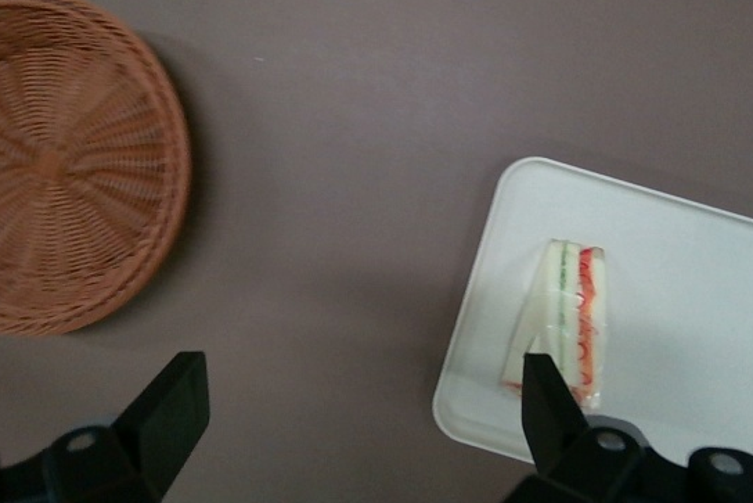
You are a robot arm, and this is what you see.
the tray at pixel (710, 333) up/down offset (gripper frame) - down: 13 cm
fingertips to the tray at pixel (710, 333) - 43 cm
